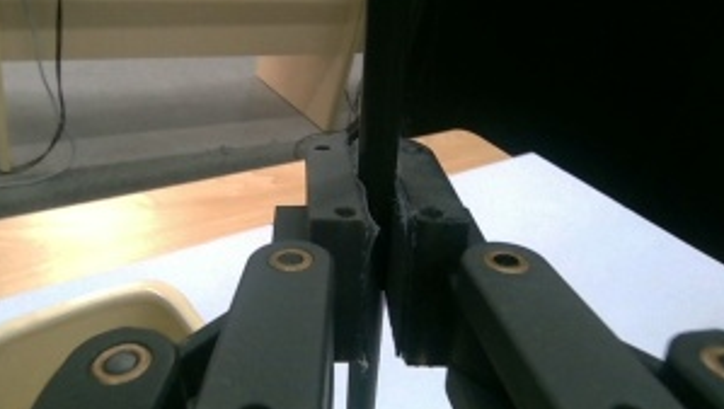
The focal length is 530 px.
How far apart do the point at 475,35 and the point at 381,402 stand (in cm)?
130.6

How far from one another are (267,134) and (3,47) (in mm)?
949

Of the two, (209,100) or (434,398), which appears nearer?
(434,398)

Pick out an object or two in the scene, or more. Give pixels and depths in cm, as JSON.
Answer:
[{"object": "stick", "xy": [383, 66], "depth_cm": 8.2}]

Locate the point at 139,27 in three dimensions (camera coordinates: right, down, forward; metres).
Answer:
(-0.644, -0.510, 1.434)

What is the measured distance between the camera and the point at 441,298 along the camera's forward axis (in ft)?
0.283

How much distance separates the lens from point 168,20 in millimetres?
1477

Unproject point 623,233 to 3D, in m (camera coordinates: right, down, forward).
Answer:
(0.265, 0.028, 0.565)

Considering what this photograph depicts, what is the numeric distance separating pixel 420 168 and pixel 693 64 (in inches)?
47.60

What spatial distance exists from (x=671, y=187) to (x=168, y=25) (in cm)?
135.5

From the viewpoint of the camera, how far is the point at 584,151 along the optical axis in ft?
4.222

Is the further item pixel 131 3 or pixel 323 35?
pixel 323 35

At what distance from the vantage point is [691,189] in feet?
3.713

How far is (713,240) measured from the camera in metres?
1.124

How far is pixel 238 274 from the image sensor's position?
37.0 centimetres

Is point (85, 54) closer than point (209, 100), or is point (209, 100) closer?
point (85, 54)

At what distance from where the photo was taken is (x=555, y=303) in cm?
6.9

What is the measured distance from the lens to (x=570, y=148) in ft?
4.311
